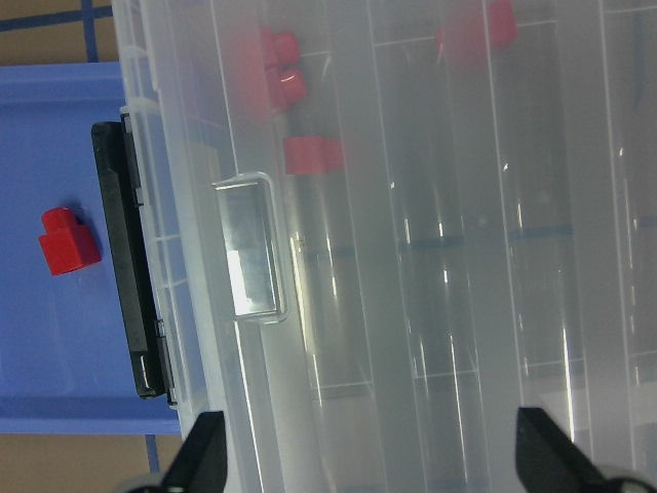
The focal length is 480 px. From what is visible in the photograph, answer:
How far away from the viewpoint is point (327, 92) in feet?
1.384

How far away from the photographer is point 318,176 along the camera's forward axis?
0.430 meters

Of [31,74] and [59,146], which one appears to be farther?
[59,146]

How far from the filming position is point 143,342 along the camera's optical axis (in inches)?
12.04

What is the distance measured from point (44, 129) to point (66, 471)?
1.104 feet

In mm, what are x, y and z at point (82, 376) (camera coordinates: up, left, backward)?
(-125, 243, -464)

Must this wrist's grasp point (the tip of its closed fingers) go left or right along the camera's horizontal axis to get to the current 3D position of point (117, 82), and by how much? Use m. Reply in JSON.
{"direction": "left", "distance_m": 0.198}

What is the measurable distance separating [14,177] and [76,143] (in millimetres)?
69

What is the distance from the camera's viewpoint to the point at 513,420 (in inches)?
17.72

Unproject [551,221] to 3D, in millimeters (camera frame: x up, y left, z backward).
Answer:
(25, -199, -430)

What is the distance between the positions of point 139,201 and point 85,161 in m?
0.201

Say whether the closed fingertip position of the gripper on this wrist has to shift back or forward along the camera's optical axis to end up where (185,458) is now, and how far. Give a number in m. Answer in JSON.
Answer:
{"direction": "back", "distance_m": 0.043}

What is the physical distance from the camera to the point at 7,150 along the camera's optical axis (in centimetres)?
44.5

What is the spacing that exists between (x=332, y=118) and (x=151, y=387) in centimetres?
26.4

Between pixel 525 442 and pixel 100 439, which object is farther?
pixel 100 439

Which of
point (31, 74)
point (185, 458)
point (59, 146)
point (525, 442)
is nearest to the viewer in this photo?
point (185, 458)

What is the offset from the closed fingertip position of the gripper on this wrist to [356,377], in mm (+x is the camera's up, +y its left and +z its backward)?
(-65, -12, -292)

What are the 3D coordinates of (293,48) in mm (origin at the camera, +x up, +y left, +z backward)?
(174, 33, -414)

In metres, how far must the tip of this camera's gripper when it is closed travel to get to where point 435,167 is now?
0.309

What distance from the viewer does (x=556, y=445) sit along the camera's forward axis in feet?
0.397

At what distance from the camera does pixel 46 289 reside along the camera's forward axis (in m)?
0.458

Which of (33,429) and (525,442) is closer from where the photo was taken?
(525,442)

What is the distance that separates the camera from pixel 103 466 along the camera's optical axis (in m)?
0.474

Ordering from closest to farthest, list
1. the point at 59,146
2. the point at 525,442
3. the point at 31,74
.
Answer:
1. the point at 525,442
2. the point at 31,74
3. the point at 59,146

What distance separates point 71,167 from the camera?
0.444 meters

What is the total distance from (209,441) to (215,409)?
0.635ft

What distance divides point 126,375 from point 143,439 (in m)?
0.066
